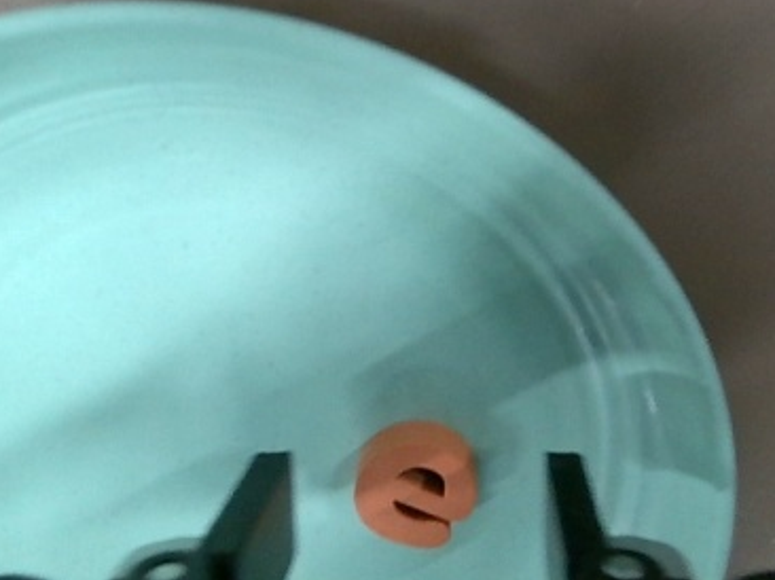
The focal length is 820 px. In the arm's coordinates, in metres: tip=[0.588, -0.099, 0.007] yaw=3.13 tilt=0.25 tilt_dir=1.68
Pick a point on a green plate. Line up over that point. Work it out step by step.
Green plate: at (115, 250)
Going straight down, the gripper lands at: (416, 495)
Offset right in the picture ≈ -0.052 m
Offset up in the picture ≈ 0.055 m
Picture right, in the arm's axes = (cos(yaw), sin(yaw)) = (cos(3.13), sin(3.13)) = (-1.000, 0.012)
Picture up, in the arm's axes = (-sin(yaw), cos(yaw)) = (-0.012, -1.000)
Move = offset right × picture right + offset up × picture up = -0.052 × (-1.000, 0.012) + 0.055 × (-0.012, -1.000) = (0.051, -0.056) m
Goal = tip + move = (0.588, -0.099) + (0.051, -0.056) = (0.639, -0.155) m
Length of the move = √(0.051² + (-0.056)²) = 0.076 m
Lined up to begin with (within 0.02 m)? 0.076 ≥ 0.02, so no
